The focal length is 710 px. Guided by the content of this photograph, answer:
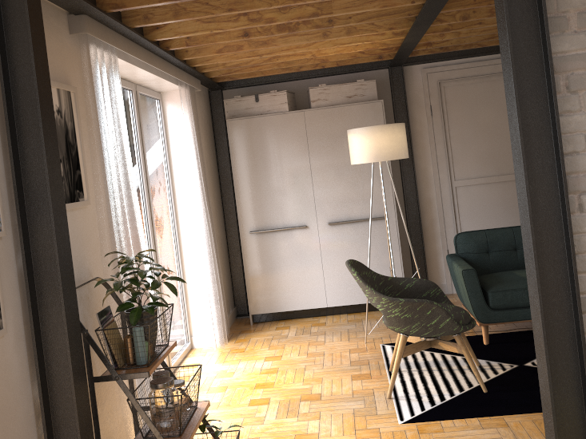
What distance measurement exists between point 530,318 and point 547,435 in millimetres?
2768

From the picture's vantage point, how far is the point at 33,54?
2.52m

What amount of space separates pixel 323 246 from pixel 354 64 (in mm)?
1767

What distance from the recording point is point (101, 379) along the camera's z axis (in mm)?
2928

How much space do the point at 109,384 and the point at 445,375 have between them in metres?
2.30

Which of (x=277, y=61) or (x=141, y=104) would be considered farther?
(x=277, y=61)

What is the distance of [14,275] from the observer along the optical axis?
2.59 m

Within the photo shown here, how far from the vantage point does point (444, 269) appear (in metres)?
7.32

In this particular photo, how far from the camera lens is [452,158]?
7209 millimetres

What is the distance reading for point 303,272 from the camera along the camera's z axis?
6829 millimetres

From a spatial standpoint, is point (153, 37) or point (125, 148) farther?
point (153, 37)

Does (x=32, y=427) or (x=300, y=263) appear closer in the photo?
(x=32, y=427)

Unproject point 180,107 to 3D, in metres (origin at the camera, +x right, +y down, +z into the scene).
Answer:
(-0.98, -0.98, 6.08)

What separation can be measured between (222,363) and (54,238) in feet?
10.8

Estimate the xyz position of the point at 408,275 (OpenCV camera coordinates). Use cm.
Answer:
(117, 57, 735)

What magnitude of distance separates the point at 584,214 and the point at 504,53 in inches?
25.0

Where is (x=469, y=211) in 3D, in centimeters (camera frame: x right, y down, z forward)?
(178, -9, 724)

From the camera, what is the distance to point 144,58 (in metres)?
4.42

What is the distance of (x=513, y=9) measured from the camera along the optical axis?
8.07 ft

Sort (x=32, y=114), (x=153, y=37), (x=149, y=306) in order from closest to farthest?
(x=32, y=114) < (x=149, y=306) < (x=153, y=37)

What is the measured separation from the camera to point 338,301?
683 cm

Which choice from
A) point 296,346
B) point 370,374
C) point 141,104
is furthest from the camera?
point 296,346

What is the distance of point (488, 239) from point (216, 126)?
2.99 metres
